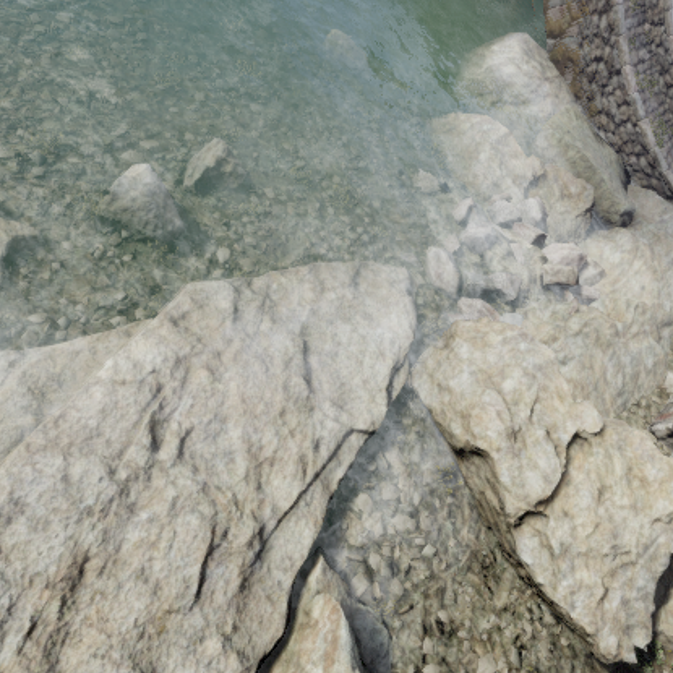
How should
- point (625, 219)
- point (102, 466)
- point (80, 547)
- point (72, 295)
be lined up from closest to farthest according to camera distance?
point (80, 547)
point (102, 466)
point (72, 295)
point (625, 219)

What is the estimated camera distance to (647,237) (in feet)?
37.6

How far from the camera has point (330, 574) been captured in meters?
6.08

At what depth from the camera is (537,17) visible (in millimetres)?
16123

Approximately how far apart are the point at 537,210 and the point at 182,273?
7309 millimetres

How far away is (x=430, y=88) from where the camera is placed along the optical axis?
12.1 metres

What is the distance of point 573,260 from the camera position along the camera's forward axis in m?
10.3

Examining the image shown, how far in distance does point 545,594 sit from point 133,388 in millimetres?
5110

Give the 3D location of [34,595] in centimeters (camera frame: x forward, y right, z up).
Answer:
(486, -246, -213)

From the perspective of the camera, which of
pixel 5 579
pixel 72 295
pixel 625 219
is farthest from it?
pixel 625 219

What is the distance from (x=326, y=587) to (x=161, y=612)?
1.71 metres

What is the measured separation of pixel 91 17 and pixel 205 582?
29.9ft

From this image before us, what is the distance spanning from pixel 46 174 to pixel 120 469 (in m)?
4.52

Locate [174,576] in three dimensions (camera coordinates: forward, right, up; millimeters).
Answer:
(5311, -1479, -2238)

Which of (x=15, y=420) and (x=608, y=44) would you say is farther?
(x=608, y=44)

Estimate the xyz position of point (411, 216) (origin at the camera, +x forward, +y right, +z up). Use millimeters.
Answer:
(9889, 1494, 2367)

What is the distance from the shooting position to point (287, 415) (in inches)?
259

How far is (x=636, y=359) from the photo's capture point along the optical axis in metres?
9.51

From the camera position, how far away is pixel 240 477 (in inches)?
236

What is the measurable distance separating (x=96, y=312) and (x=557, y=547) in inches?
246

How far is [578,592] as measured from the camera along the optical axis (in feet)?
18.2

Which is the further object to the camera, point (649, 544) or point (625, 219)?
point (625, 219)

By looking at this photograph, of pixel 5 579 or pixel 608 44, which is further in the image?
pixel 608 44
